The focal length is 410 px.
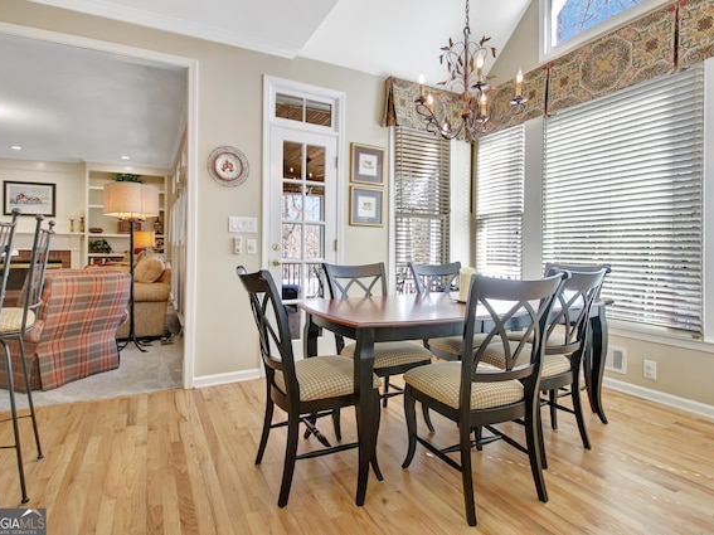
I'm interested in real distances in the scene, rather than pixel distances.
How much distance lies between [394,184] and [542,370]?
8.36 feet

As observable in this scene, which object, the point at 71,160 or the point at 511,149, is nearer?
the point at 511,149

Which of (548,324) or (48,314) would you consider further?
(48,314)

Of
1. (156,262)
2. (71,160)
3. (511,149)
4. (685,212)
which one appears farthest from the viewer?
(71,160)

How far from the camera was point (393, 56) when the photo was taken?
383 centimetres

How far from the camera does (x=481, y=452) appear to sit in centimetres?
214

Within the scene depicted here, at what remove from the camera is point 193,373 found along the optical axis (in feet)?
10.4

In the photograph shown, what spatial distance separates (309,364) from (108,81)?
3.87 meters

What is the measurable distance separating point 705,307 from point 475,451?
5.81 ft

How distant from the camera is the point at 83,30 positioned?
9.25 ft

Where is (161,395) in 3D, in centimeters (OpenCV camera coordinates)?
(-139, 92, 299)

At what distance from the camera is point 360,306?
217 centimetres

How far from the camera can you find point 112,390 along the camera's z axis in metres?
3.07

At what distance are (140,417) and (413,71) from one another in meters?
3.68

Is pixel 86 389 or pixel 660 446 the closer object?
pixel 660 446

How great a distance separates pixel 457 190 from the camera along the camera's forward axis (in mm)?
4353

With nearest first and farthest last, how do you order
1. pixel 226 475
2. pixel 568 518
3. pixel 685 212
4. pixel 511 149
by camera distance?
pixel 568 518 → pixel 226 475 → pixel 685 212 → pixel 511 149

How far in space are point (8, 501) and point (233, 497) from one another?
0.90 metres

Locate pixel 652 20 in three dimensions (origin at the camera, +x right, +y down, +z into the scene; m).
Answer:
(1.97, -1.65, 2.69)

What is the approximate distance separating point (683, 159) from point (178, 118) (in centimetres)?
527

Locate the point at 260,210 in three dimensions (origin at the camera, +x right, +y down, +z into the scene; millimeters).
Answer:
(-792, -464, 3402)

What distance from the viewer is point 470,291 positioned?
4.91 feet

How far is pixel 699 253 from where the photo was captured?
2.56 meters
